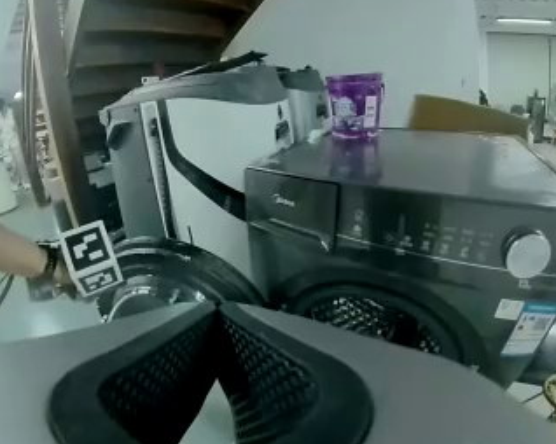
the depth at the point at column 457, row 91, in centimetres?
133.2 cm
Estimate the distance from the camera to the purple cup located at column 355, row 105. In centimetres, please.
66.0 cm
Can you tell how far the point at column 191, row 34 is from the camera, in centimetres?
140.2 cm
Which is farther from the spot the photo was taken from, the point at column 250, row 301 or the point at column 450, row 257?
The point at column 250, row 301
Calculate the distance from the point at column 90, row 212 to the purple cup located at column 355, row 105. In centimetres, please.
160.8 cm
